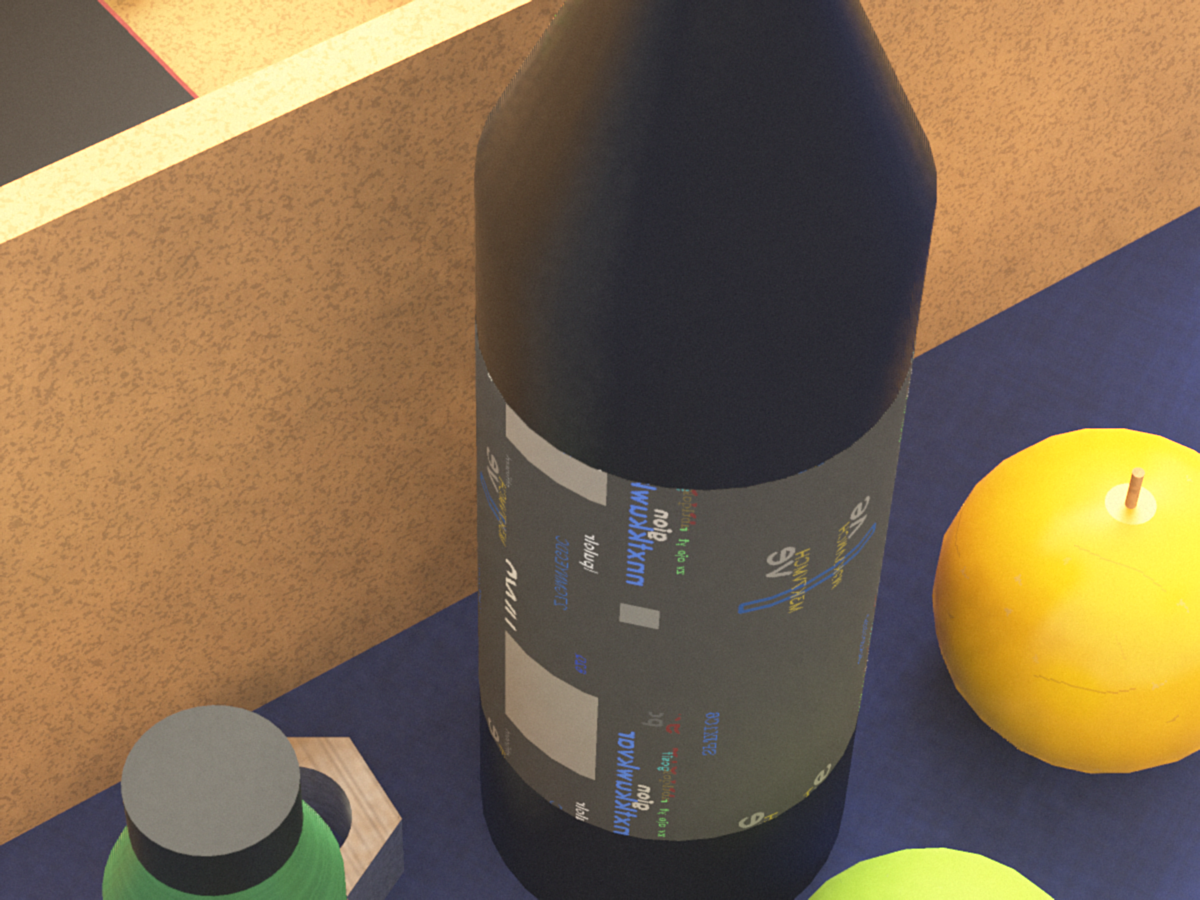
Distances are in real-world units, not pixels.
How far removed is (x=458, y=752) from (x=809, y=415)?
0.18 meters

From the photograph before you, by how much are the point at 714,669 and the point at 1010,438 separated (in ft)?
0.59

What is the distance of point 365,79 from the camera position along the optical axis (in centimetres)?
57.2

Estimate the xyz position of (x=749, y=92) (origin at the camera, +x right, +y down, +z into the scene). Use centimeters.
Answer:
(2.3, -5.4, 49.3)

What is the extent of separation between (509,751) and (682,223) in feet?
0.54

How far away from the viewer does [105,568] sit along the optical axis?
0.63m

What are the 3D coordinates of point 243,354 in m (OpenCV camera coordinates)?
(-0.066, -0.018, 0.605)

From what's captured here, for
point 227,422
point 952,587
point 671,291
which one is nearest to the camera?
point 671,291

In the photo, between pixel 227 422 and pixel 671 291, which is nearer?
pixel 671 291

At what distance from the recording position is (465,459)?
0.67m

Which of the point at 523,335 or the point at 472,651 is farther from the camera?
the point at 472,651

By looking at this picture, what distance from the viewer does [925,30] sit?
0.67 m

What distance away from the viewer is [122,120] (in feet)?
2.57

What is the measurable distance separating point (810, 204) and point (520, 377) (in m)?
0.06

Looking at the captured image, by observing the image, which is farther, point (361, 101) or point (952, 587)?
point (952, 587)

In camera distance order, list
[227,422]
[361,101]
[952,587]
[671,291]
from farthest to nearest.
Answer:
[952,587] → [227,422] → [361,101] → [671,291]

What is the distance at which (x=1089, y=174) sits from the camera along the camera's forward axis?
0.75 meters

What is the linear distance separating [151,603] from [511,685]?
78 millimetres

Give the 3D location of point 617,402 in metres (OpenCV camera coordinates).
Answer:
(0.003, -0.008, 0.528)

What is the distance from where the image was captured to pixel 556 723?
610 mm

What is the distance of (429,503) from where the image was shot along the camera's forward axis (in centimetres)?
67.7

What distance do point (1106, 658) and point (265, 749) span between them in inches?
7.00

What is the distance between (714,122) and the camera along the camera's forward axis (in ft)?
1.62
